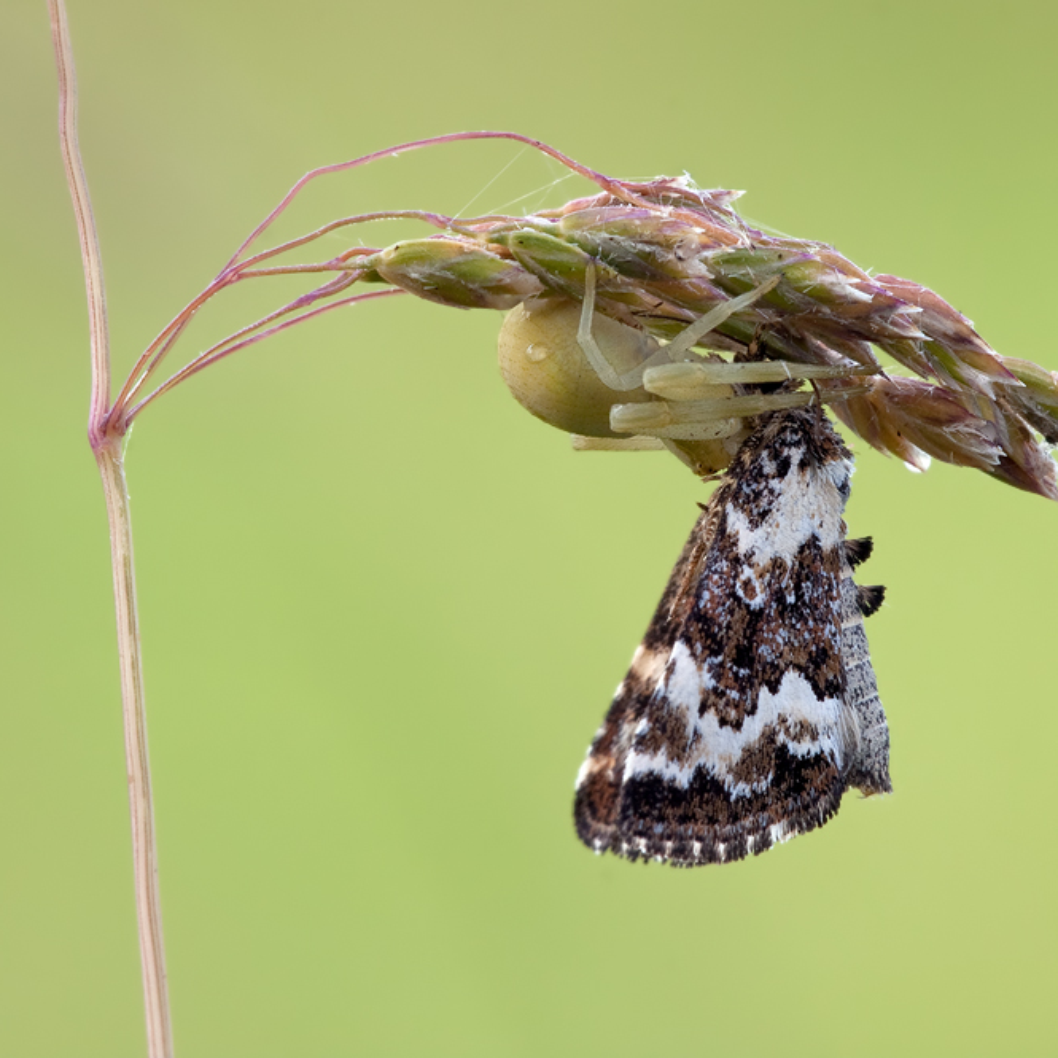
Q: How far should the jaws open to grab the moth (meters)?
A: Something like 0.007 m.
Q: Give an estimate of the overall length of the moth. I need it in meters.
A: close to 0.012 m
Q: Tell me the distance from the viewpoint to the pale yellow crab spider. I need it in meters.
A: 0.030 m, roughly.
Q: How far is the moth from where the picture was taken (meters)?
A: About 0.031 m from the camera.
